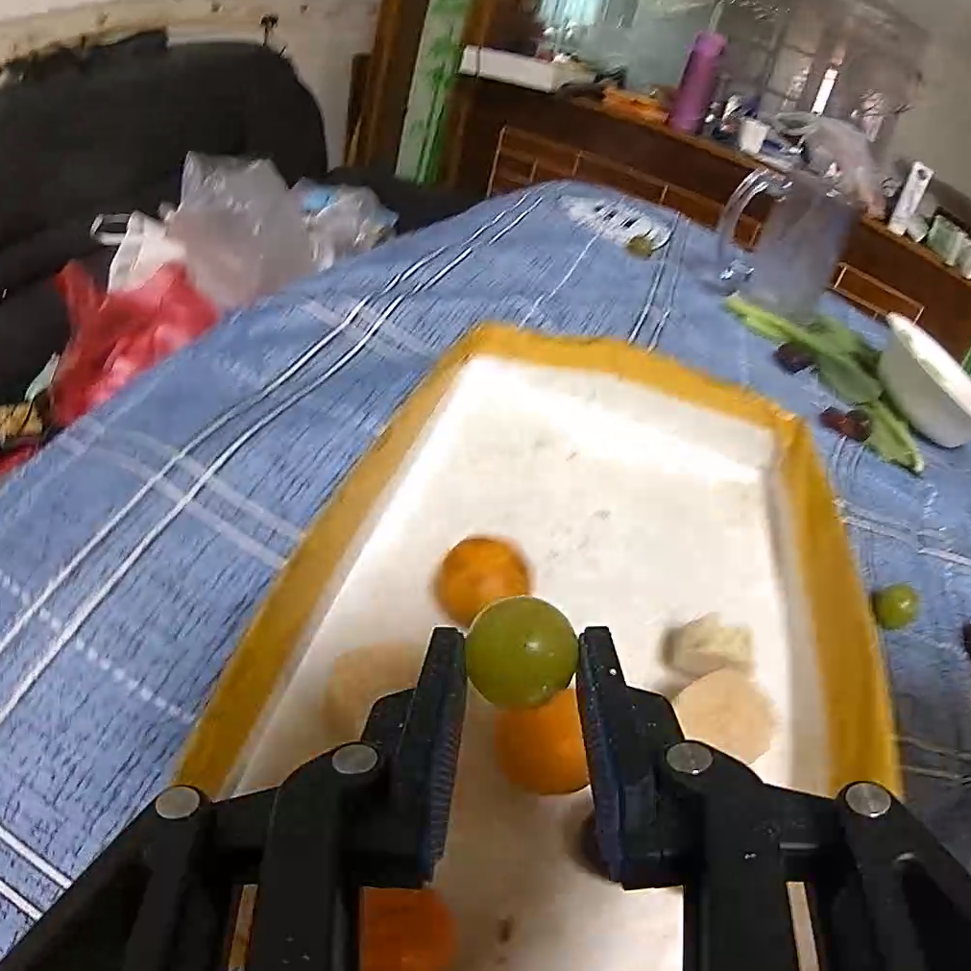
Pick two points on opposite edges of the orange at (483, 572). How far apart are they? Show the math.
Physical size ≈ 3.2 cm
Edges: (437, 598), (520, 553)
Apparent size = √((520 − 437)² + (598 − 553)²) = 94 px
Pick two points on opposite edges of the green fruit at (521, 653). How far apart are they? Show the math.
Physical size ≈ 2.2 cm
Edges: (521, 596), (521, 707)
Apparent size = 707 − 596 = 111 px
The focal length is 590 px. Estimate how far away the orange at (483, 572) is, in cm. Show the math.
Depth = focal length × physical size / apparent size = 590 × 3.2 / 94 = 20.1 cm
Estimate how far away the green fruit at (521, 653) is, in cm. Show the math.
Depth = focal length × physical size / apparent size = 590 × 2.2 / 111 = 11.7 cm
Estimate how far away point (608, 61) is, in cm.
111.7
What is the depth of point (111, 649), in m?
0.153
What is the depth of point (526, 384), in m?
0.311
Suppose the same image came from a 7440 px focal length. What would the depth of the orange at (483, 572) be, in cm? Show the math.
Depth = focal length × physical size / apparent size = 7440 × 3.2 / 94 = 253.3 cm
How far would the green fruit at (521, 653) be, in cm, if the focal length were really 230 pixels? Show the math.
Depth = focal length × physical size / apparent size = 230 × 2.2 / 111 = 4.6 cm
